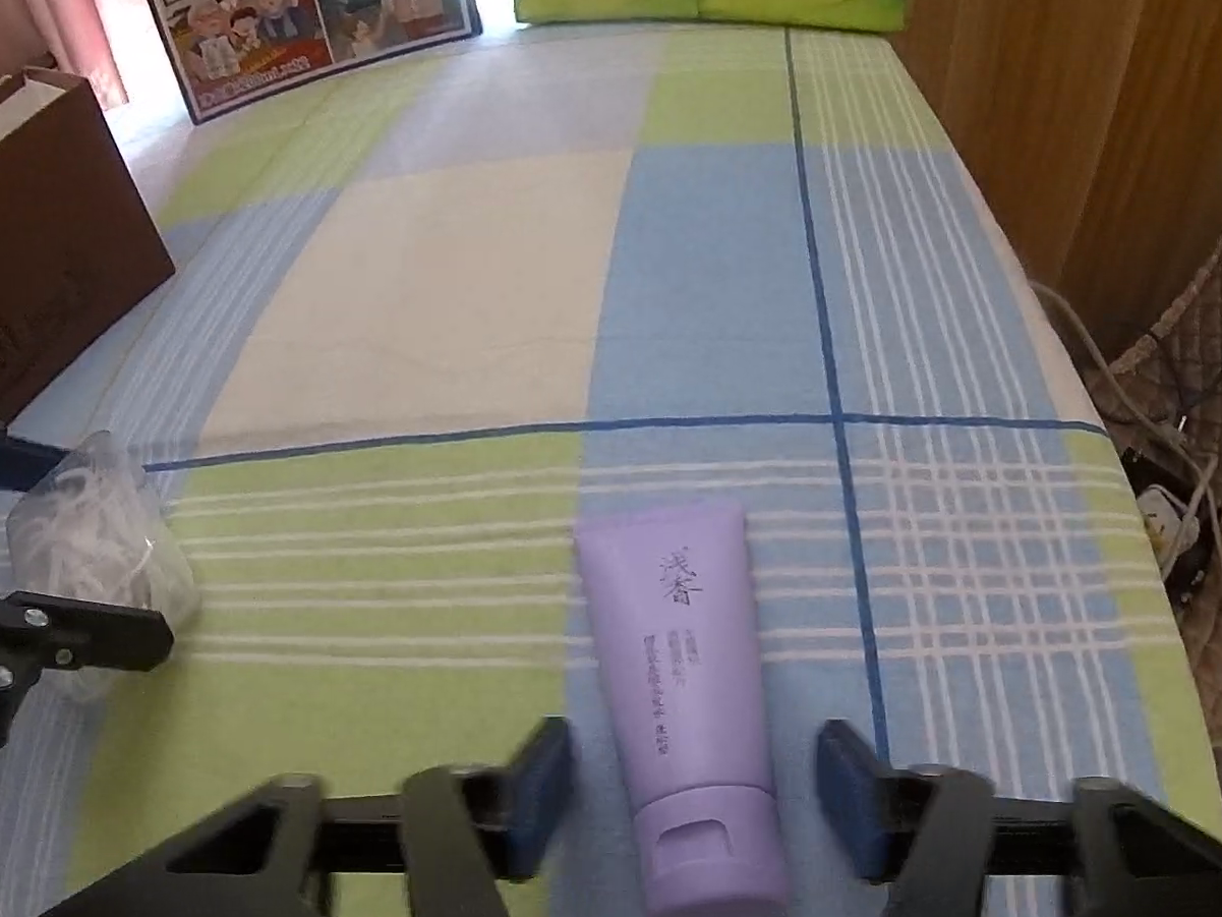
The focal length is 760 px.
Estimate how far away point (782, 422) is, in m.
0.222
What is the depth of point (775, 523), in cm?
20.3
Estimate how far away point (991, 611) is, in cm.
18.8
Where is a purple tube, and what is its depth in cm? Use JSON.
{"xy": [664, 577], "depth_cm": 15.5}
